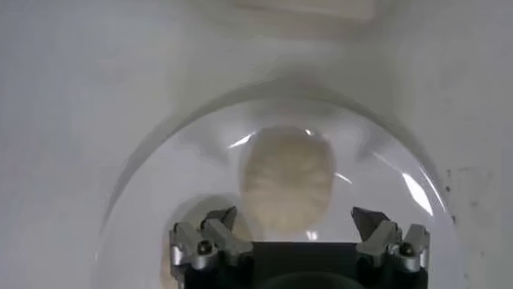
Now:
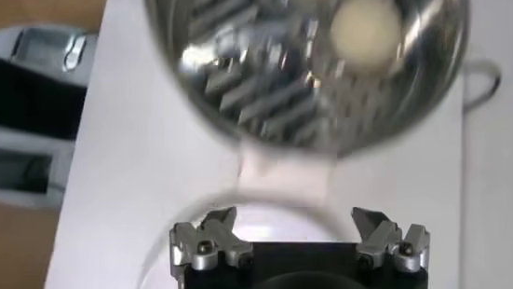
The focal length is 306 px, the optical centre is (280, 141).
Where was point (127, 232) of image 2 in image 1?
[65, 196]
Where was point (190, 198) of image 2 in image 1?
[159, 131]
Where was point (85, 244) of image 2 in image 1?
out of view
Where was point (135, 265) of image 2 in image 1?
[85, 244]
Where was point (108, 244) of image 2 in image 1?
[37, 218]
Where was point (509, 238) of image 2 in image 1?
out of view
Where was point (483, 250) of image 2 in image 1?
out of view
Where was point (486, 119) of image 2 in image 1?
out of view
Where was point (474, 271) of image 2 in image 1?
out of view
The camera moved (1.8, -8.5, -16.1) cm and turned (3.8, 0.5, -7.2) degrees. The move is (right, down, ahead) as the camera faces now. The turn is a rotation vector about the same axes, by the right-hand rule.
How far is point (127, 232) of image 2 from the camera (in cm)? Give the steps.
Match in image 1: (65, 196)
Lens distortion: small
Without the rotation = (65, 196) rotated by (-3.8, -0.5, 7.2) degrees = (52, 189)
Disparity in x = 52 - 127 = -75 px
Pixels from centre = 52 - 280 = -228 px
Depth = (focal length * move right - pixels from centre * move ahead) / disparity = (306 * 1.8 - (-228) * (-16.1)) / (-75) = (550.8 - 3670.8) / (-75) = -3120 / (-75) = 41.6 cm
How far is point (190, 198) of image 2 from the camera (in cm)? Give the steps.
Match in image 1: (159, 131)
Lens distortion: small
Without the rotation = (159, 131) rotated by (-3.8, -0.5, 7.2) degrees = (157, 136)
Disparity in y = 136 - 198 = -62 px
Pixels from centre = 136 - 141 = -5 px
Depth = (focal length * move down - pixels from centre * move ahead) / disparity = (306 * (-8.5) - (-5) * (-16.1)) / (-62) = (-2601 - 80.5) / (-62) = -2681.5 / (-62) = 43.2 cm
